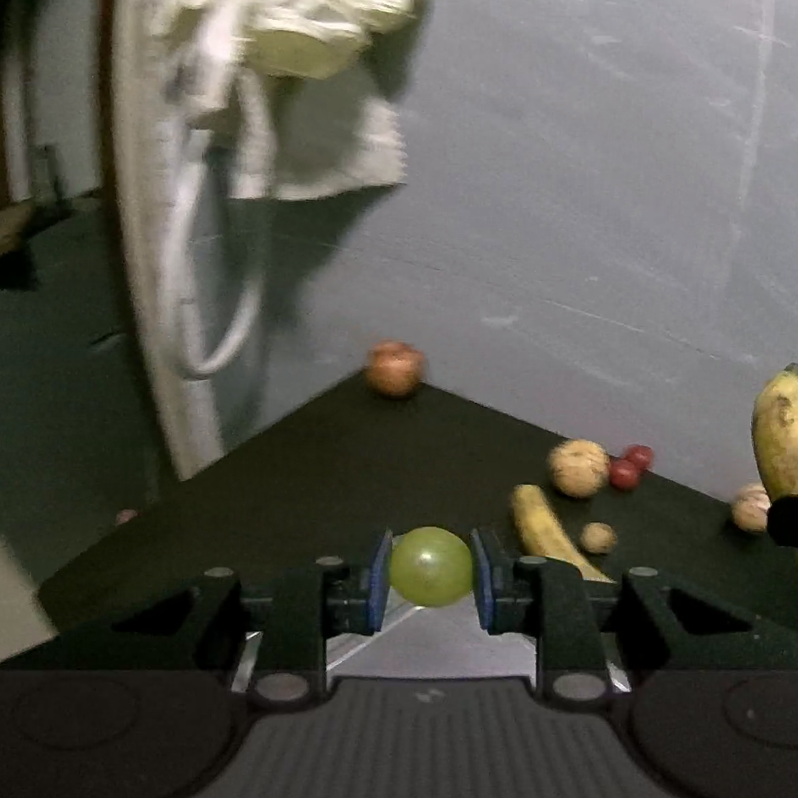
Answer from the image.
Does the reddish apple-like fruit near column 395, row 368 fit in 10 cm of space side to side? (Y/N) Y
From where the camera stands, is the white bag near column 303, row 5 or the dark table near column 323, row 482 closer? white bag
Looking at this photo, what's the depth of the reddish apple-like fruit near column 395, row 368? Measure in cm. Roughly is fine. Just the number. 55
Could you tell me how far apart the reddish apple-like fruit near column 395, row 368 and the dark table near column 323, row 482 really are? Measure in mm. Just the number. 159
